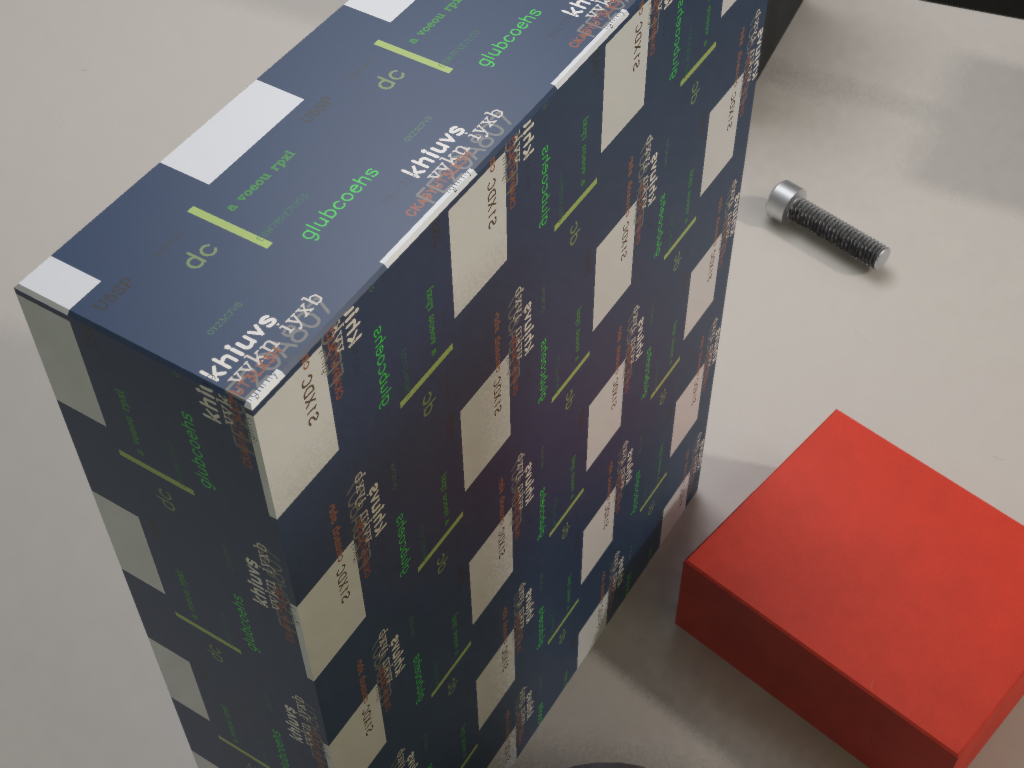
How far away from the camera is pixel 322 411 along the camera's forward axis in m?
0.28

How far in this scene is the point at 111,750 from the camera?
51.8 centimetres

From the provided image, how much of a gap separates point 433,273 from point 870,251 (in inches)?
15.79

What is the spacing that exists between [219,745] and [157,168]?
17.8cm

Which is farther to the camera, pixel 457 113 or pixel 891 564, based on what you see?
pixel 891 564

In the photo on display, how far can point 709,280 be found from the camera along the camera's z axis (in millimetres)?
477

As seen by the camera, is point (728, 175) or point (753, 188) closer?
point (728, 175)

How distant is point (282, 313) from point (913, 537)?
12.49 inches

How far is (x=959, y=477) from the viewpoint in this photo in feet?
1.94

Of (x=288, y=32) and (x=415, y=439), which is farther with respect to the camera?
(x=288, y=32)

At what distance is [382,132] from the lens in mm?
304

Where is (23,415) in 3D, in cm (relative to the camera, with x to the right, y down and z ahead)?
(-20.4, 1.3, 61.7)

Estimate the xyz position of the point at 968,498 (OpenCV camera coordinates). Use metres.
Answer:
(0.164, 0.041, 0.531)

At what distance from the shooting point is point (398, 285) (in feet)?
0.94

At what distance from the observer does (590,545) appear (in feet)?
1.59

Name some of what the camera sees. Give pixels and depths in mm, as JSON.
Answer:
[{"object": "bolt", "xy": [823, 224], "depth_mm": 668}]

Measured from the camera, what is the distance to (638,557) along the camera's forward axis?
54.8 centimetres

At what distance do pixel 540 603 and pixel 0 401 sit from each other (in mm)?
283
